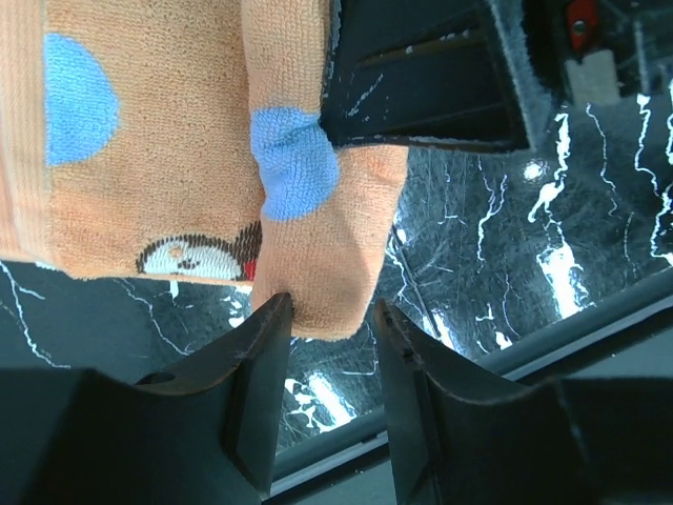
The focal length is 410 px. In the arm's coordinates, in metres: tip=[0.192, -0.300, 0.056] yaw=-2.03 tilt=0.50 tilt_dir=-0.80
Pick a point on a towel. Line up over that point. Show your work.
Towel: at (169, 153)
Spot straight below the gripper: (330, 304)
Gap right in the picture: about -0.055 m
Gap up in the picture: about 0.052 m
Picture right, in the arm's axes = (cos(yaw), sin(yaw)) = (cos(-2.03), sin(-2.03)) = (-0.443, -0.896)
Picture up, in the arm's axes = (-sin(yaw), cos(yaw)) = (0.896, -0.443)
Move = gap right * picture right + gap up * picture up = -0.055 * (-0.443, -0.896) + 0.052 * (0.896, -0.443) = (0.071, 0.026) m
Target = tip + move = (0.192, -0.300) + (0.071, 0.026) = (0.263, -0.274) m
Length of the move = sqrt(0.071^2 + 0.026^2) = 0.076 m
Lined up before the move (within 0.02 m)? 0.076 >= 0.02, so no
